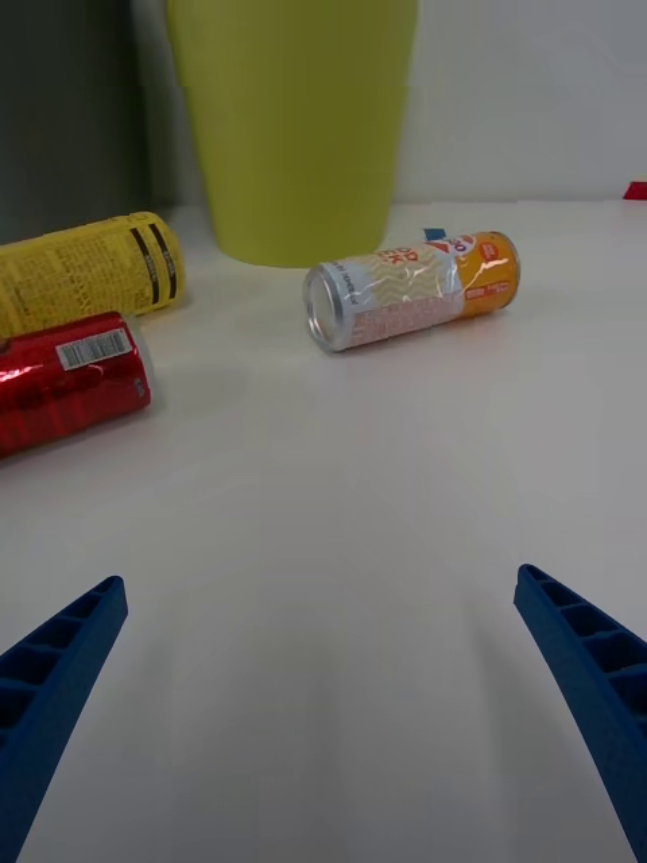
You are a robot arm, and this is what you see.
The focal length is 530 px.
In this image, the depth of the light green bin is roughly 0.360 m.
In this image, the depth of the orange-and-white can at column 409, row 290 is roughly 0.312 m.
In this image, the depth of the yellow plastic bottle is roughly 0.321 m.
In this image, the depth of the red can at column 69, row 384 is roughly 0.247 m.
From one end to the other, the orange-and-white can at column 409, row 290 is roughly 0.139 m.
